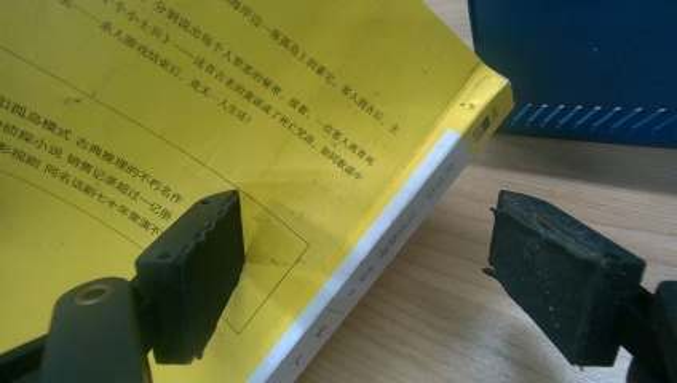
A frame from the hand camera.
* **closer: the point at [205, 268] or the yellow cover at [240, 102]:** point at [205, 268]
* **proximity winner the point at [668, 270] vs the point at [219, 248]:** point at [219, 248]
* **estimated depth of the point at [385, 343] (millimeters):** 131
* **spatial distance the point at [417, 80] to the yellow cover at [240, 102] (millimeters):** 55
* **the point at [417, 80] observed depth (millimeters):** 107
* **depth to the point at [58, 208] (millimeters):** 98
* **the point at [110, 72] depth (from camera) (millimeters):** 98
